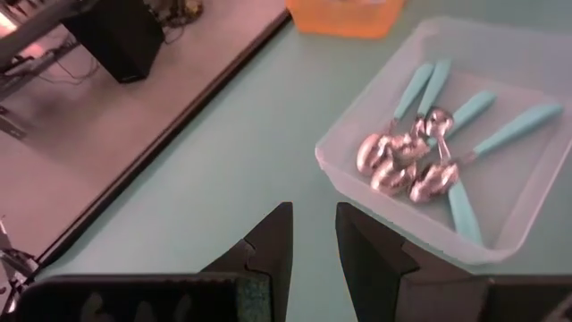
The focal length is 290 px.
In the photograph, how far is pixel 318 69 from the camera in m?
0.47

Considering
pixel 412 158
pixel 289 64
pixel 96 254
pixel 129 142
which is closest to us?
pixel 412 158

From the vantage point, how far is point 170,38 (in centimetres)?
254.1

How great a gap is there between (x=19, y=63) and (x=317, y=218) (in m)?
3.17

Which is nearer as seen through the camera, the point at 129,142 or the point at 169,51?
the point at 129,142

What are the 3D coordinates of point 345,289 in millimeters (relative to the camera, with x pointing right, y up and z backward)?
(55, -122, -280)

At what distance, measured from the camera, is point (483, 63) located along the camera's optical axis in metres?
0.37

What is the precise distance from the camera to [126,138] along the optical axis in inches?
74.97

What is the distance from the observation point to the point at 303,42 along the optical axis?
0.52 metres

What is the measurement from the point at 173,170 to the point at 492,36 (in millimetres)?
451

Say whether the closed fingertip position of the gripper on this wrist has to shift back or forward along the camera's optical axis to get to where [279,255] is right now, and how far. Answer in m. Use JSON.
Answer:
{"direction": "back", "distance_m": 0.041}

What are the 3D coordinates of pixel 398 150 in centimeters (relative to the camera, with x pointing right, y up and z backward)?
(12.5, 1.5, -33.0)

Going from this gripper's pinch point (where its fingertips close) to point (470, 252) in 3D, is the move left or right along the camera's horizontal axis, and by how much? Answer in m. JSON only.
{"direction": "right", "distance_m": 0.138}

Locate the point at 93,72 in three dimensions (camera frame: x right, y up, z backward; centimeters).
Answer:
(-174.1, 81.8, -255.7)

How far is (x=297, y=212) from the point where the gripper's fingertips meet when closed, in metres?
0.23

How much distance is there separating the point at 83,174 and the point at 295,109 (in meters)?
1.91

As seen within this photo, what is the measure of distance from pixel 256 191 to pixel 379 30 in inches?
12.81

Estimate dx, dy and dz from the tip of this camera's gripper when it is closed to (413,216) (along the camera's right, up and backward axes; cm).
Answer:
(9.7, -2.7, -13.9)

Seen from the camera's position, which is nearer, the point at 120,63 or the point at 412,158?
the point at 412,158

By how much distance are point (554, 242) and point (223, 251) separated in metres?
0.32

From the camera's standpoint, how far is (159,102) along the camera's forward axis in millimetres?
2037

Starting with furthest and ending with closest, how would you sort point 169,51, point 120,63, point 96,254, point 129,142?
point 169,51 > point 120,63 > point 129,142 > point 96,254

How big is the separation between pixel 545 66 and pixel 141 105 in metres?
2.23

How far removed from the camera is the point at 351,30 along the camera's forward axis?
482 mm

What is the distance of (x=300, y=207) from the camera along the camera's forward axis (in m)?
0.34

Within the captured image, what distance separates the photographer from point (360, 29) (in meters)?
0.47
